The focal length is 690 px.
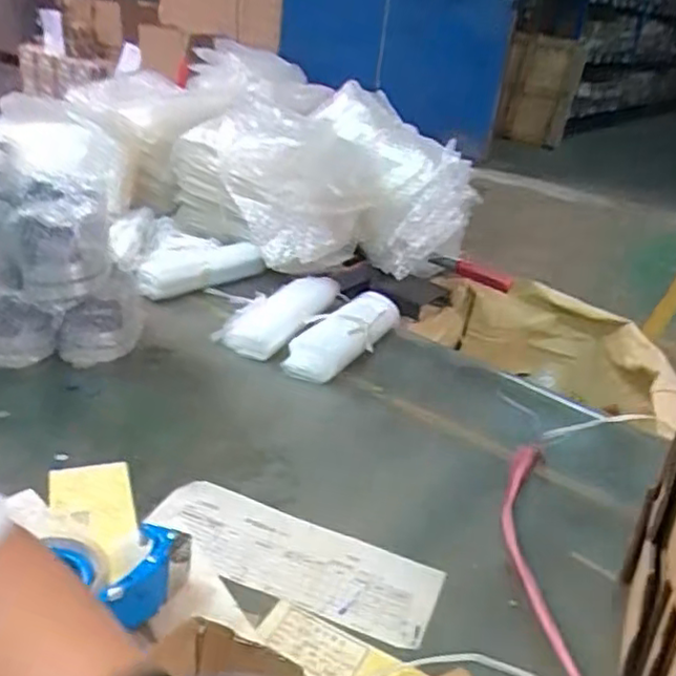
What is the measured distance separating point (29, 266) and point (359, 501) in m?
0.500

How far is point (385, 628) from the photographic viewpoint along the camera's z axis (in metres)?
0.611

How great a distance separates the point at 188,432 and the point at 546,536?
0.433m

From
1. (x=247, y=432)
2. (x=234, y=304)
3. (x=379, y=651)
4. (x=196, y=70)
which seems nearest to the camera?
(x=379, y=651)

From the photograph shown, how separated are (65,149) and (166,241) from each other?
0.258 metres

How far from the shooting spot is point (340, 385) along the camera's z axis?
97.1 cm

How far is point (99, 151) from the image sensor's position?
133.7 cm

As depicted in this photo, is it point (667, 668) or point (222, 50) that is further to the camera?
point (222, 50)

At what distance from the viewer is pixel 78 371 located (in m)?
0.935

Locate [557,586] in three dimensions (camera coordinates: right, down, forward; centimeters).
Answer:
(23.4, 26.4, 73.3)

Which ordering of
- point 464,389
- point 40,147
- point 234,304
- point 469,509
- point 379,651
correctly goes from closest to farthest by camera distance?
point 379,651 < point 469,509 < point 464,389 < point 234,304 < point 40,147

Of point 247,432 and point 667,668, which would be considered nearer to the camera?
point 667,668

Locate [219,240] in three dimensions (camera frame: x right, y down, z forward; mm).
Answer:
(-219, -180, 1282)

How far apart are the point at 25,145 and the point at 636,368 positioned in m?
1.236

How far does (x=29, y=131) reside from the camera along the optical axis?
135.7 centimetres

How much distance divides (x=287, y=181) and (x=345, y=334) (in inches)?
13.90

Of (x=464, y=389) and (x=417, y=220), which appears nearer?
(x=464, y=389)

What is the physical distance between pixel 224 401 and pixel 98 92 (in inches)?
35.74

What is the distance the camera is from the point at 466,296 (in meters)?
1.464

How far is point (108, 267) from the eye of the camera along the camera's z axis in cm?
96.1

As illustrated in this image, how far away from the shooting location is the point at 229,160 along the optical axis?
4.059 ft

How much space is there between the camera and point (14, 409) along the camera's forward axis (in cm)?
83.8

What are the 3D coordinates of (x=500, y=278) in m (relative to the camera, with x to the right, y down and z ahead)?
(0.316, -0.116, 1.345)
